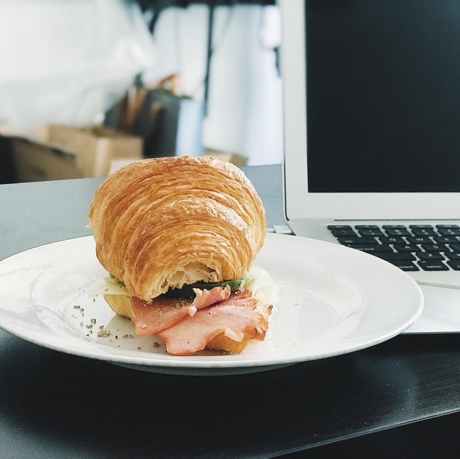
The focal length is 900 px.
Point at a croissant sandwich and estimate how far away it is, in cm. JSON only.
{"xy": [184, 253], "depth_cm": 46.3}
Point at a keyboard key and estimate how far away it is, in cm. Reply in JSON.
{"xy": [371, 247], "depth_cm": 58.6}
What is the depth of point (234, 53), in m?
2.751
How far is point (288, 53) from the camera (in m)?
0.634
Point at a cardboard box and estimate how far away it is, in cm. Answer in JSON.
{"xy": [94, 146], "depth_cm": 238.9}
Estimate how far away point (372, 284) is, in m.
0.502
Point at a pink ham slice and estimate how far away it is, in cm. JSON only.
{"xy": [212, 325], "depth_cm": 43.5}
